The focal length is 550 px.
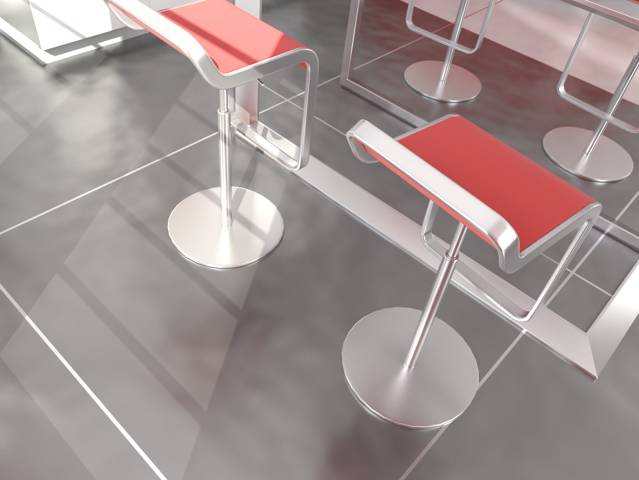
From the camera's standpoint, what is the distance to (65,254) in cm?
187

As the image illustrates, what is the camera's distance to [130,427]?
147 cm

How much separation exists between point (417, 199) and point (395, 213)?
19 cm

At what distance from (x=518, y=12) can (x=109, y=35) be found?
266 cm

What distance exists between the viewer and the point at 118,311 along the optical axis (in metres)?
1.73

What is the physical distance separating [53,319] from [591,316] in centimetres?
176

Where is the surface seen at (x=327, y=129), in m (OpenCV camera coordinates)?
(0.04, -0.51, 2.55)

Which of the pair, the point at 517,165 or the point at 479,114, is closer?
the point at 517,165

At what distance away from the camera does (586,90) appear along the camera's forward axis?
10.1ft

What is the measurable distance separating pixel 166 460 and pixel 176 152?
51.5 inches

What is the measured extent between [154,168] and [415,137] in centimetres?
132

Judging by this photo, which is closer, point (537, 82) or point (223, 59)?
point (223, 59)

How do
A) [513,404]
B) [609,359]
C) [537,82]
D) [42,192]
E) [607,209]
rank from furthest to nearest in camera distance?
1. [537,82]
2. [607,209]
3. [42,192]
4. [609,359]
5. [513,404]

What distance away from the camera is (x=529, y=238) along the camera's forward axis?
3.43 feet

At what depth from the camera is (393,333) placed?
5.77ft

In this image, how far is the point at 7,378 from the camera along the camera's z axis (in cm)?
153

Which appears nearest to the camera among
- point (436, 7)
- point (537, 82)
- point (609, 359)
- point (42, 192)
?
point (609, 359)

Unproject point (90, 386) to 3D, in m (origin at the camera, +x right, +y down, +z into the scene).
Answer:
(-0.64, 0.41, 1.54)

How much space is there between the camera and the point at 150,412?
151 centimetres

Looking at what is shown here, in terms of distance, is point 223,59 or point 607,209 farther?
point 607,209

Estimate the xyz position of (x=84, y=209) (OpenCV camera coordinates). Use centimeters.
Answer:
(-86, -11, 203)

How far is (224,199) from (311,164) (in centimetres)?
50

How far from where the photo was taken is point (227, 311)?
1769 millimetres
